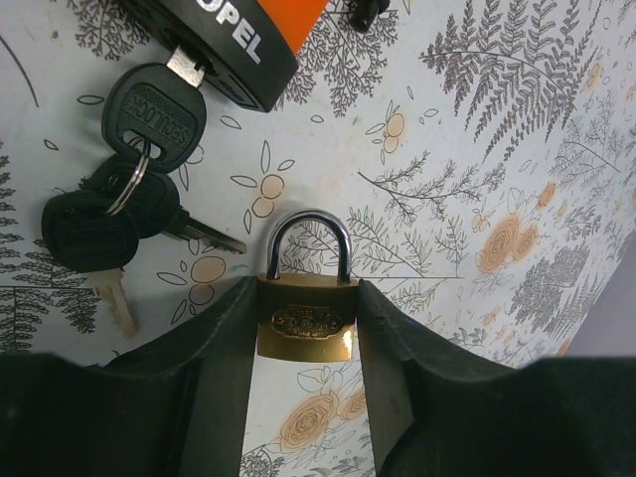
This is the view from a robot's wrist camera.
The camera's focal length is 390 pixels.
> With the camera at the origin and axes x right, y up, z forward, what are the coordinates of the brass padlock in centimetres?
-0.2, -2.5, 14.3
